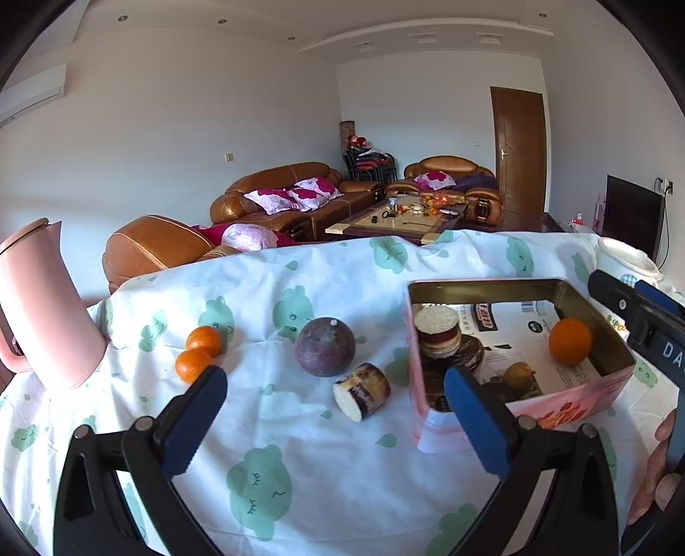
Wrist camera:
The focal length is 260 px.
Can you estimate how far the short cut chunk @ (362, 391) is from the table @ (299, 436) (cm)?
5.6

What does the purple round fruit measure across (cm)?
4.8

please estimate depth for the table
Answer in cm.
16.3

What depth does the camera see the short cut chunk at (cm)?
16.1

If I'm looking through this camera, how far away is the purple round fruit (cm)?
19.3

